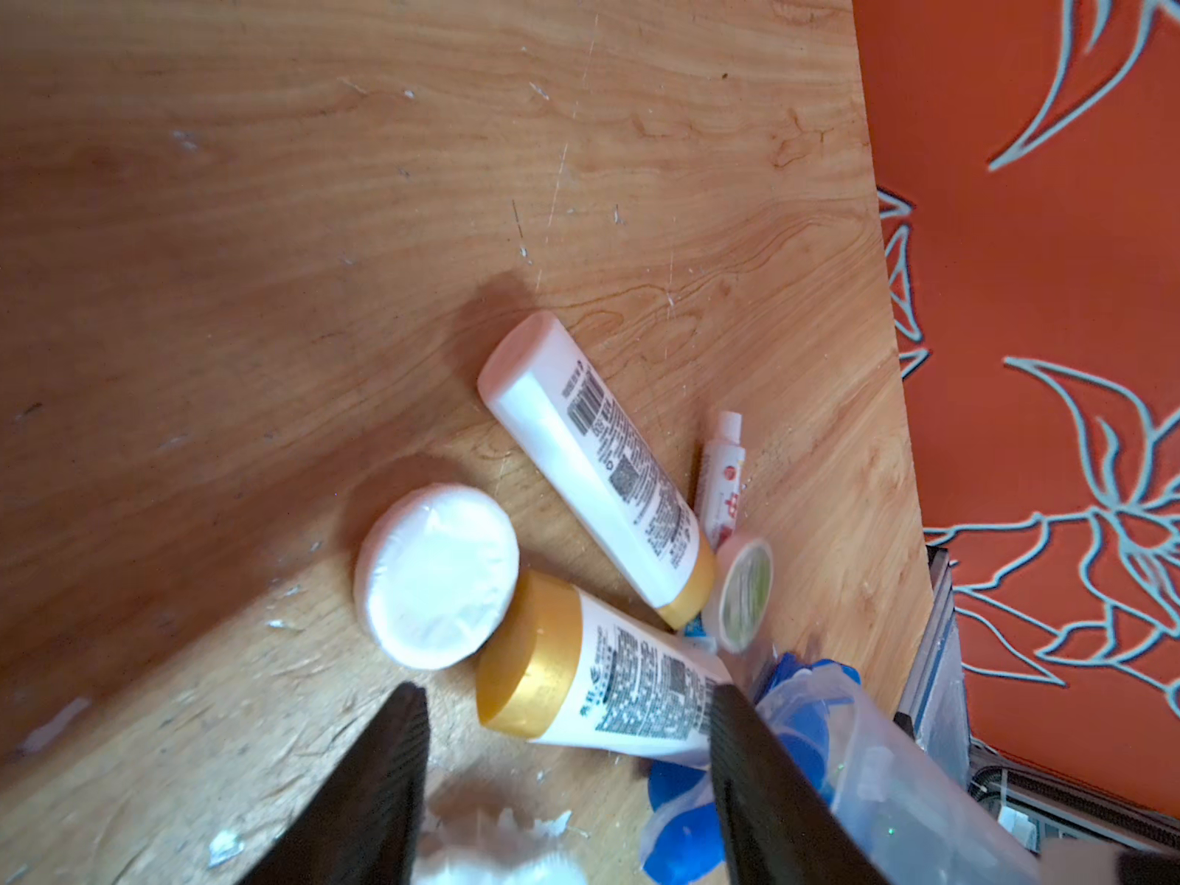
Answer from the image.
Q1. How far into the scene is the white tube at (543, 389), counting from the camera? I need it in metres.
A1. 0.139 metres.

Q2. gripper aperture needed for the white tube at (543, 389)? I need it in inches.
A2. I'd put it at 1.2 inches.

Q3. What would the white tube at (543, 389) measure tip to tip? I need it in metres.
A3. Roughly 0.119 metres.

